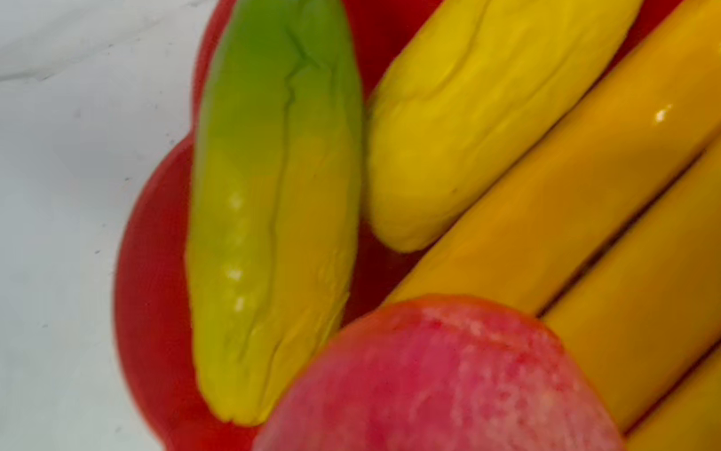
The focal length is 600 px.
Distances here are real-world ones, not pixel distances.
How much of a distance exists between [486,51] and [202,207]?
83mm

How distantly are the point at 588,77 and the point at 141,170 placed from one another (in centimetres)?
18.9

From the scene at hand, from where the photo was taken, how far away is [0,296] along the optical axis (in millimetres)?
290

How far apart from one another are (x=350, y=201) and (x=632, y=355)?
82 mm

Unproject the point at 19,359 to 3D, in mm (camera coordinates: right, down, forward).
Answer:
(-141, 50, 282)

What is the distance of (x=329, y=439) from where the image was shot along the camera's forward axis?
0.082m

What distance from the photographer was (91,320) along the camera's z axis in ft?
0.880

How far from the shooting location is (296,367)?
0.170m

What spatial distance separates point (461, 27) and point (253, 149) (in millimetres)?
61

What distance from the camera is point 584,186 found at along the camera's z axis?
0.152m

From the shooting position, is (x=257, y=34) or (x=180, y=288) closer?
(x=257, y=34)

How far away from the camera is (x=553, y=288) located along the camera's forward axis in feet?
0.515

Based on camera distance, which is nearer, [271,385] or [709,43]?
[709,43]

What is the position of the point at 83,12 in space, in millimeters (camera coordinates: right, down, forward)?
(-125, -93, 287)

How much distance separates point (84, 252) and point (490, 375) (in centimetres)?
23.1

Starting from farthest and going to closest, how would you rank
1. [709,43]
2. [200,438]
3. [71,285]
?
[71,285]
[200,438]
[709,43]

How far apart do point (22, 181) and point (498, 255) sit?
0.759 ft

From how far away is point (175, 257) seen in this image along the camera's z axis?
19.7 centimetres

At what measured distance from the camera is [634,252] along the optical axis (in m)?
0.146

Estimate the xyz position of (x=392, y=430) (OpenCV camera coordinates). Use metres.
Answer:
(0.005, 0.024, 0.079)

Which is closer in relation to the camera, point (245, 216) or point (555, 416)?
point (555, 416)

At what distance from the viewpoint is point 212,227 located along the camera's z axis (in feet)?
0.531

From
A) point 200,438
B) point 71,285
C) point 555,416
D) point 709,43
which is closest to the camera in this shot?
point 555,416
